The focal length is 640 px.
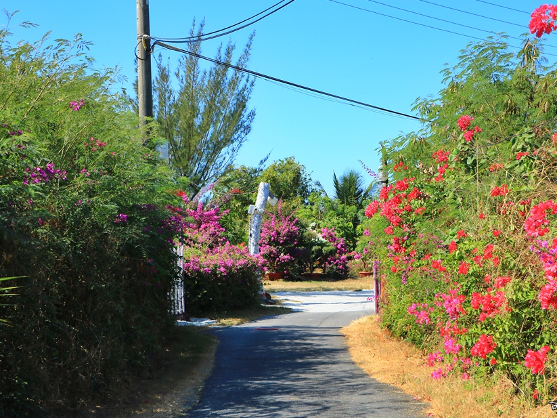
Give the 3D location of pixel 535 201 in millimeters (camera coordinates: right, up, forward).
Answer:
(2393, 70, 5927)

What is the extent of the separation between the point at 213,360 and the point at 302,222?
72.3 ft

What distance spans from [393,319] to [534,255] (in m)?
6.20

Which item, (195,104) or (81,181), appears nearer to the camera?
(81,181)

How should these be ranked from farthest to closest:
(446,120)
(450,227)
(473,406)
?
(446,120) > (450,227) > (473,406)

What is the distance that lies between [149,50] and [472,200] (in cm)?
829

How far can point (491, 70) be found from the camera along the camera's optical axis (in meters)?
11.7

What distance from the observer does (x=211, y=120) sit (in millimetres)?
31259

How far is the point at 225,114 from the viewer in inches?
1245

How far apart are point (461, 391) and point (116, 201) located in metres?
4.79

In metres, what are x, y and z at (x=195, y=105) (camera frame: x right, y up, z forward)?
(-3.96, 4.97, 31.12)

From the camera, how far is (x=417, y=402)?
7.89m

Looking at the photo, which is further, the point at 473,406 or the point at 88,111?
the point at 88,111

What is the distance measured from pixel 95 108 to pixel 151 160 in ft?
4.72

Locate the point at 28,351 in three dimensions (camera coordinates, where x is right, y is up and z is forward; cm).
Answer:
(-231, -132, 604)

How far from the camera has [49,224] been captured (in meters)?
6.89

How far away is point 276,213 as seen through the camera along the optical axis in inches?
1276

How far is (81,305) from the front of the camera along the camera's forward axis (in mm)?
7352

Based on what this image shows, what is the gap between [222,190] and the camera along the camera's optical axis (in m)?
31.4

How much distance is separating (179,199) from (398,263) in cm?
375

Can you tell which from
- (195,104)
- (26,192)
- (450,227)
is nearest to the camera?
(26,192)

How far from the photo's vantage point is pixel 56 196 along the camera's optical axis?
22.8 feet

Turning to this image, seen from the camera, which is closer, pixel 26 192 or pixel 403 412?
pixel 26 192
